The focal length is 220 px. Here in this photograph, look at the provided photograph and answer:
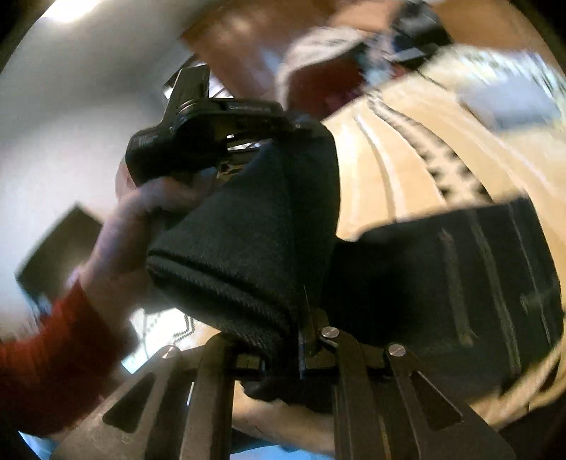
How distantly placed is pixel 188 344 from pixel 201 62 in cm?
246.5

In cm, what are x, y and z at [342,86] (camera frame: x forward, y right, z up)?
(121.6, 42.5, 106.0)

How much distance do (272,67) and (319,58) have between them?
68.2 cm

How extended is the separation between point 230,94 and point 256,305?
7.561ft

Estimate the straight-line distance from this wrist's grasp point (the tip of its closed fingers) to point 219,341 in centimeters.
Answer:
5.9

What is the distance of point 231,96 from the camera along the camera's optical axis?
1.81m

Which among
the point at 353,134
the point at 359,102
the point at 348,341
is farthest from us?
the point at 359,102

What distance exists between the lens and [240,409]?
21.5 cm

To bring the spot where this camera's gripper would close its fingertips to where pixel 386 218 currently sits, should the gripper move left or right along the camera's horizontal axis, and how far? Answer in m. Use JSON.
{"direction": "right", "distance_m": 0.170}

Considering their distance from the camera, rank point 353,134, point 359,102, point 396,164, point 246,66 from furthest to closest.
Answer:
point 246,66, point 359,102, point 353,134, point 396,164

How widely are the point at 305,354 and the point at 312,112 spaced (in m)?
1.64

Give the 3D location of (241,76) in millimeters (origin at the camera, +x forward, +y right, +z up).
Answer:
(1666, -381, 1551)

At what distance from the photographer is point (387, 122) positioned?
2.050 feet

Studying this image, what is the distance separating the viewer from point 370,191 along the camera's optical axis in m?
0.41

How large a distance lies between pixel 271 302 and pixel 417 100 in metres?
0.94

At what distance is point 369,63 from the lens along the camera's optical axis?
3.555ft

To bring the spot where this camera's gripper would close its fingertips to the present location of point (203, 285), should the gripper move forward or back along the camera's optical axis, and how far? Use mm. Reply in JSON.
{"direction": "back", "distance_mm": 52}

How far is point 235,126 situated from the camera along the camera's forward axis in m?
0.11

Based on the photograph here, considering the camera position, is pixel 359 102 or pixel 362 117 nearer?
pixel 362 117

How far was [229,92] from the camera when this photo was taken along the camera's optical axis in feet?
5.87

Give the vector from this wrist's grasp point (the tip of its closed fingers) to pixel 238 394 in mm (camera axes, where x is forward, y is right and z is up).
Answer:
(107, -58, -174)

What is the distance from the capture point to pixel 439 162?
32.9 cm

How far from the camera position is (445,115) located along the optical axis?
1.381 ft

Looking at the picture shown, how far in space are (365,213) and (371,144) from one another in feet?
1.09

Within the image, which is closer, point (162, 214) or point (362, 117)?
point (162, 214)

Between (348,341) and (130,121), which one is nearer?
(348,341)

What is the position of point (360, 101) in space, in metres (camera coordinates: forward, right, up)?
(1.052, 0.467, 0.806)
